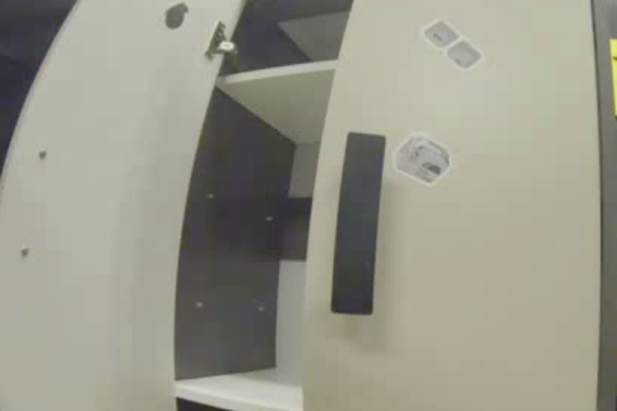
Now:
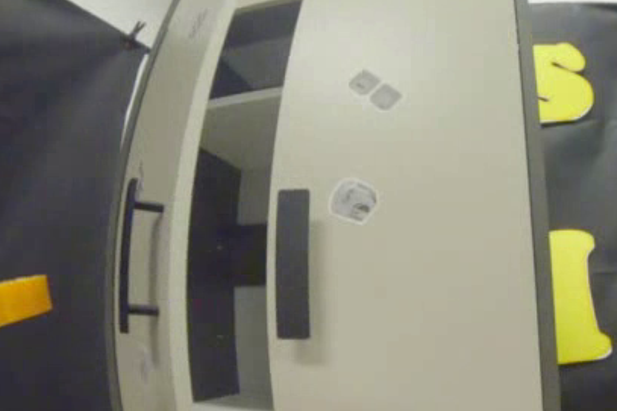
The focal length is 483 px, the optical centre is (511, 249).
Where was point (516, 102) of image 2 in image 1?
[590, 83]
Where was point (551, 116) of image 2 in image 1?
[611, 110]
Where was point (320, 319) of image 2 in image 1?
[385, 292]
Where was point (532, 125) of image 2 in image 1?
[606, 108]
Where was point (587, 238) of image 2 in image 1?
out of view
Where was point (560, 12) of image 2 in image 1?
out of view
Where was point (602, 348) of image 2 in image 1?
out of view
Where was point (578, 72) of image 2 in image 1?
out of view
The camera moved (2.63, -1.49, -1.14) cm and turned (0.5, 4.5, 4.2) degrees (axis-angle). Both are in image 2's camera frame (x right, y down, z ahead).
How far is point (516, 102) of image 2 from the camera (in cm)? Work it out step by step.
Same point in image 1: (590, 83)
Lens distortion: too large to triangulate
Depth by eye ≈ 47.6 cm
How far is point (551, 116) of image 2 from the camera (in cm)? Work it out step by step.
Same point in image 1: (611, 110)
Lens distortion: too large to triangulate
Depth by eye ≈ 105.6 cm
